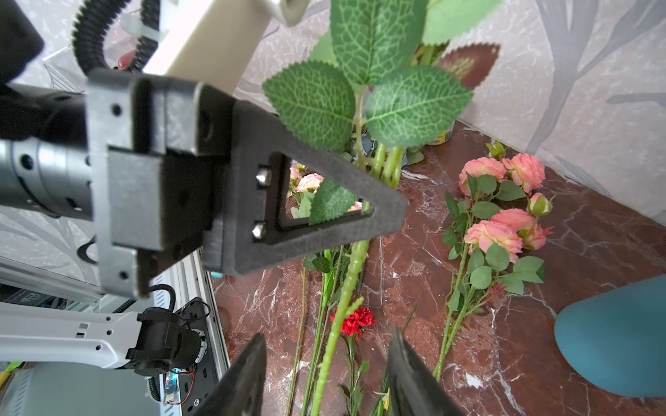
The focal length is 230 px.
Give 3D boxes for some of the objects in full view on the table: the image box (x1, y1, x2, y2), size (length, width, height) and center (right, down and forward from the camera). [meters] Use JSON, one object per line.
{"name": "pink artificial flower", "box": [523, 224, 554, 250], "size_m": [0.039, 0.022, 0.047], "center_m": [0.323, 0.052, 0.387]}
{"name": "pink artificial flower", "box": [464, 220, 522, 263], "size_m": [0.072, 0.044, 0.069], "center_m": [0.257, 0.056, 0.392]}

